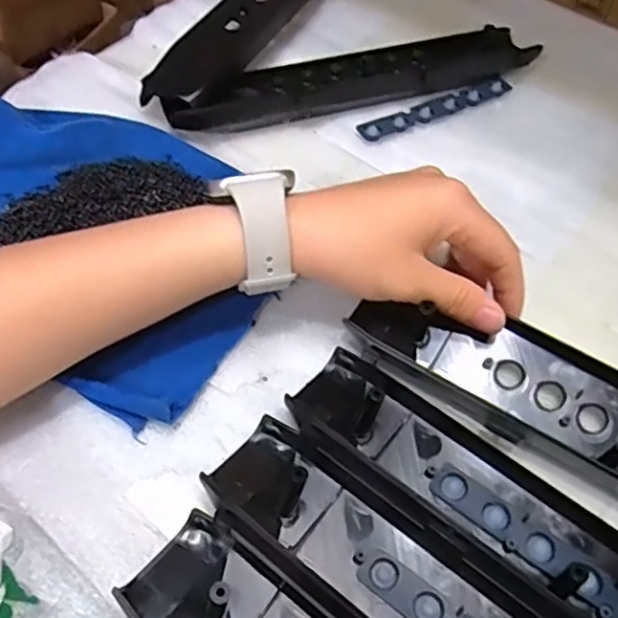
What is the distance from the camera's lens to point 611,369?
1.035ft

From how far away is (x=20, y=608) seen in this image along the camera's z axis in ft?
0.86

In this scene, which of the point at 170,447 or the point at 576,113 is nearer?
the point at 170,447

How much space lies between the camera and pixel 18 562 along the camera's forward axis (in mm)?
270

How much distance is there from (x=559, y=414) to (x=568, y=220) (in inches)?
5.30

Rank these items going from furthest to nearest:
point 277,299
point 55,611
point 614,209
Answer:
1. point 614,209
2. point 277,299
3. point 55,611

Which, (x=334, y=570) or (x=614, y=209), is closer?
(x=334, y=570)

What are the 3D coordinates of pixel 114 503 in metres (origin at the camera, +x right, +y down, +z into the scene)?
(-0.087, 0.087, 0.279)

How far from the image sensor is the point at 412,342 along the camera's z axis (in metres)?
0.33

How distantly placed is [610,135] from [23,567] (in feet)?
1.43

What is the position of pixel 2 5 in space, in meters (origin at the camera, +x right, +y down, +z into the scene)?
(-0.655, -0.649, 1.339)

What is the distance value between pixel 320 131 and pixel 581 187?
175 millimetres

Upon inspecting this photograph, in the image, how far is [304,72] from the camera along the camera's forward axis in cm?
45.0

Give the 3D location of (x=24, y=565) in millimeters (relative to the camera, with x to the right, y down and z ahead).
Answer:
(-122, 111, 270)

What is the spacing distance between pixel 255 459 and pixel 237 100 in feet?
0.80

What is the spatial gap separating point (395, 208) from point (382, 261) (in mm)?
25

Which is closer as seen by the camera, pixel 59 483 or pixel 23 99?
pixel 59 483

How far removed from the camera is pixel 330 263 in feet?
0.93

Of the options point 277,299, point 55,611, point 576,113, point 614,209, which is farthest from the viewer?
point 576,113

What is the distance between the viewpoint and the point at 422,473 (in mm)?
294

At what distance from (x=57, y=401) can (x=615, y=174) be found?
14.54 inches

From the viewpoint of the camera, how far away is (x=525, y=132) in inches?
16.95

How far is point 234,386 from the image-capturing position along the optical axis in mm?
316
